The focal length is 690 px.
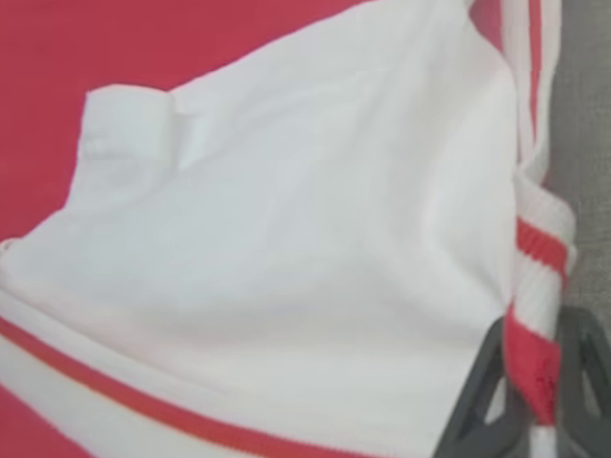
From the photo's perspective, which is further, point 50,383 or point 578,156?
point 50,383

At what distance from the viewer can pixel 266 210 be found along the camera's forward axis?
138 mm

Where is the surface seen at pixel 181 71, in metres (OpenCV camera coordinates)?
(-0.030, -0.040, 0.197)

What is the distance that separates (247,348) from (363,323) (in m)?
0.025

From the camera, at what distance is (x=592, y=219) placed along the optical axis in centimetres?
12.5

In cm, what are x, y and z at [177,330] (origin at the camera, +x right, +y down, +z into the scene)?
(-2.3, 1.9, 14.1)

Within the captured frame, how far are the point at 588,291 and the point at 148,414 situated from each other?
0.084 metres

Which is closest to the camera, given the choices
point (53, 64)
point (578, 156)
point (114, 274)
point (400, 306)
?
point (400, 306)

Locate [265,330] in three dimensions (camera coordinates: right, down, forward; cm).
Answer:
(-0.7, 1.8, 12.9)

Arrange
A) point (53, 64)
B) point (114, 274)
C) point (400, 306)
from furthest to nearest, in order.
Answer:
point (53, 64) → point (114, 274) → point (400, 306)

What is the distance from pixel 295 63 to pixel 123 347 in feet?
0.236

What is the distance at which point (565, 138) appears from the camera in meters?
0.136

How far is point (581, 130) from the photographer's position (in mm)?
135

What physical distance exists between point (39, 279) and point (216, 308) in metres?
0.051

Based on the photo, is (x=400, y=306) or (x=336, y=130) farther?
(x=336, y=130)

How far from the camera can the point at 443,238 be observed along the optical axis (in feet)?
0.369

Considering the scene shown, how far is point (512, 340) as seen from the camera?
8.7 centimetres

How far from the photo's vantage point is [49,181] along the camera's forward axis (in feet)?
0.647

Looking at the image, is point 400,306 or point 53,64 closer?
point 400,306

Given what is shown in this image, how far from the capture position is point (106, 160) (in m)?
0.186

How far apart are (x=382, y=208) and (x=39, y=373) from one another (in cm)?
8.2

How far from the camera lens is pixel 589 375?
3.27 inches

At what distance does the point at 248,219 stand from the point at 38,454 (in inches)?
2.50
